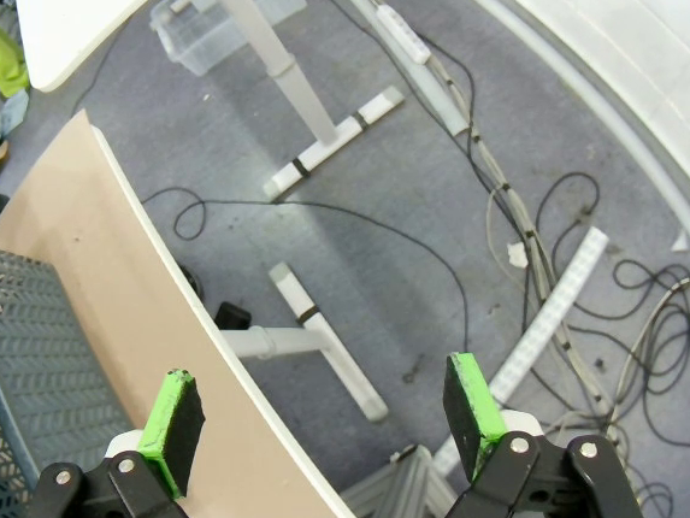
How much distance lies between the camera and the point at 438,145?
47.73 inches

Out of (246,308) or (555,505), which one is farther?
(246,308)

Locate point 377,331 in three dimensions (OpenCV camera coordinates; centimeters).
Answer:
(8.8, 19.6, 117.1)

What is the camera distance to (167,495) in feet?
0.26

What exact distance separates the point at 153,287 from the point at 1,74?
2237mm

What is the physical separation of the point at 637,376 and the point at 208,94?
5.342 ft

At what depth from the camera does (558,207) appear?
110.7 centimetres

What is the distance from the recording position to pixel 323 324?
1.18 m

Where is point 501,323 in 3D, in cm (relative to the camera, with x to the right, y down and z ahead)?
(41.3, 16.7, 109.7)

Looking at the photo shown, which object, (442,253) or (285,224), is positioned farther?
(285,224)

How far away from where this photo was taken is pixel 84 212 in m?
0.38

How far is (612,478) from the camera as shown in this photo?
0.07 m

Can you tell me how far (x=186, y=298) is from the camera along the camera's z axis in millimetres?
336

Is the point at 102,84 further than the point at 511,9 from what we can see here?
Yes

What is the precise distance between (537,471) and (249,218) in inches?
50.62

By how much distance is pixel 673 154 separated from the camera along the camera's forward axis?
3.129 feet

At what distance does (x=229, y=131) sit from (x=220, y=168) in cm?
13.0

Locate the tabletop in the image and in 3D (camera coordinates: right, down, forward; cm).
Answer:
(128, 278), at (-19.0, 1.6, 35.2)
